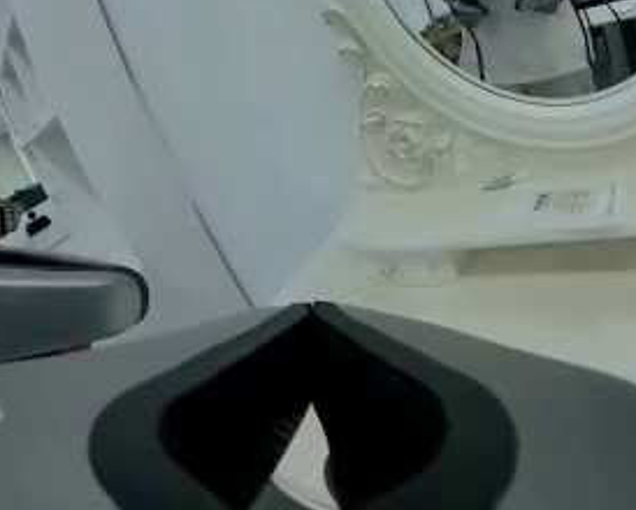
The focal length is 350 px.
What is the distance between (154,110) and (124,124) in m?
0.098

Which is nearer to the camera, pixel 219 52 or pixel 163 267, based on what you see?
pixel 219 52

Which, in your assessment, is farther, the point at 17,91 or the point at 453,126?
the point at 17,91

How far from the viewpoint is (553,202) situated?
38.5 centimetres

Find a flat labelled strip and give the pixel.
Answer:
(574, 205)

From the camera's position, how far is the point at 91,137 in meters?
0.839

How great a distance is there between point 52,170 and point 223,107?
3.341 ft

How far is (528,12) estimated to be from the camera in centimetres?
31.7

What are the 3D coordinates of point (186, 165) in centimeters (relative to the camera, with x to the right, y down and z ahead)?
(-39.2, -24.8, 98.5)

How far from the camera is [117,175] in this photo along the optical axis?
0.913m

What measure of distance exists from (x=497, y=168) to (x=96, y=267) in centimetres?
48.4

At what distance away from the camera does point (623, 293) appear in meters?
0.352

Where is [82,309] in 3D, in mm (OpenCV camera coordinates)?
(-90, 26, 128)

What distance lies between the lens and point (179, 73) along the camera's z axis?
74.6 cm

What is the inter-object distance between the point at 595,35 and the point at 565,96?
0.087m

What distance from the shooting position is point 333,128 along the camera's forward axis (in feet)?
1.998

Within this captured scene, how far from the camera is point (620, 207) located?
32.1 centimetres

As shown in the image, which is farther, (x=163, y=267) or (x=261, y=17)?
(x=163, y=267)
